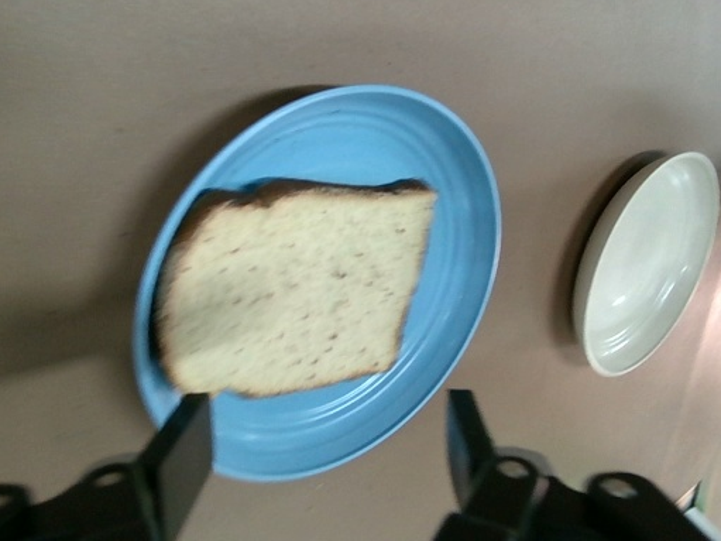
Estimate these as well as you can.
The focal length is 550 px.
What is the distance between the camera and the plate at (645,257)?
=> About 48.9 centimetres.
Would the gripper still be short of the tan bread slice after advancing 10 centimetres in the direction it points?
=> No.
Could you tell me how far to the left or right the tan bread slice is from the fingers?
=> Left by 2.2 centimetres.
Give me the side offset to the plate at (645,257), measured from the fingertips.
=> Right by 26.2 centimetres.
